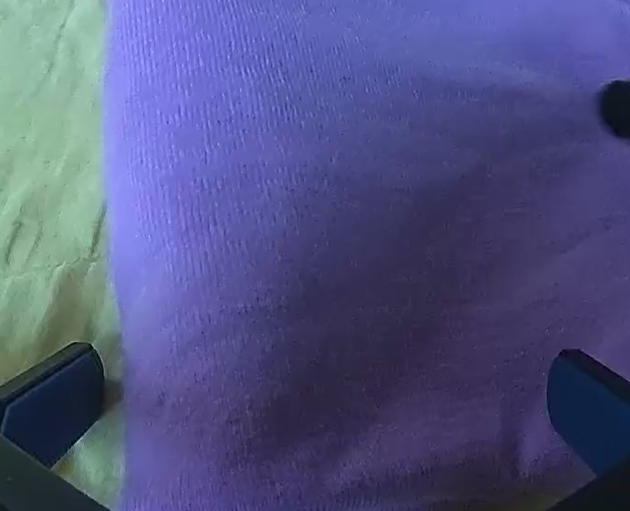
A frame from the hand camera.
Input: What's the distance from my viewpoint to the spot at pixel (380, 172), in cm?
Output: 16.0 centimeters
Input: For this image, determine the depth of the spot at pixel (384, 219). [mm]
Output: 155 millimeters
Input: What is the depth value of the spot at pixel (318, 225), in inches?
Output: 5.7 inches
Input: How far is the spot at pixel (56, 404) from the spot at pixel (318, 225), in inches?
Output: 2.5 inches
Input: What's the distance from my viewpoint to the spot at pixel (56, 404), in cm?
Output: 11.8 centimeters
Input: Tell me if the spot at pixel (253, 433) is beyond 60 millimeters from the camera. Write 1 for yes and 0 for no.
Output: 1
